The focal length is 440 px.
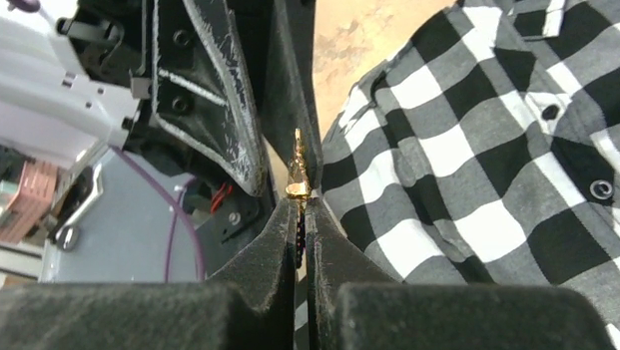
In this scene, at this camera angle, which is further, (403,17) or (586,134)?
(403,17)

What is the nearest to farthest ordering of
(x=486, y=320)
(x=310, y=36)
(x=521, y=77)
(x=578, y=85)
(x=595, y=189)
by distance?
(x=486, y=320) < (x=310, y=36) < (x=595, y=189) < (x=578, y=85) < (x=521, y=77)

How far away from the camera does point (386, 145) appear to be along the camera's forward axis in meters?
0.392

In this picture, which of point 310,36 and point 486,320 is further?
point 310,36

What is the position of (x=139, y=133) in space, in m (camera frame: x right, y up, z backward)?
(-0.172, 0.042, -0.433)

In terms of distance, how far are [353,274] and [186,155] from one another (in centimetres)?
41.9

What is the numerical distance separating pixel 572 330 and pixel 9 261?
8.865 ft

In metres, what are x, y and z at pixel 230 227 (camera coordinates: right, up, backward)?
(-0.093, -0.061, -0.506)

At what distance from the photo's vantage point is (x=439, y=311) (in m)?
0.033

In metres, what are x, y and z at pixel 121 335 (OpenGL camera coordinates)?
(-0.014, -0.012, -0.032)

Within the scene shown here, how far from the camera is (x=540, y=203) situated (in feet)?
0.940

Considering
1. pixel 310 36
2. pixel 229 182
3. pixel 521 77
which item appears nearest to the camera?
pixel 310 36

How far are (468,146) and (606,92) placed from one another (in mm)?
100

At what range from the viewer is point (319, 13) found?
0.577 metres

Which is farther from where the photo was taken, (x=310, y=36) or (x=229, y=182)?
(x=229, y=182)

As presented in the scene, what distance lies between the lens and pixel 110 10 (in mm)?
259

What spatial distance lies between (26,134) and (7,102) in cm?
73.4

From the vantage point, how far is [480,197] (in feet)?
1.085

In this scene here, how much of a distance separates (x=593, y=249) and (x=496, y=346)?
0.939 feet

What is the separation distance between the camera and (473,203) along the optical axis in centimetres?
33.3

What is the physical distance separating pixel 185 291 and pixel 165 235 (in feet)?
1.978

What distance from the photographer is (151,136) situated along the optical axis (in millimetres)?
437

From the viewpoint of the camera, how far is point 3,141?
1.028m
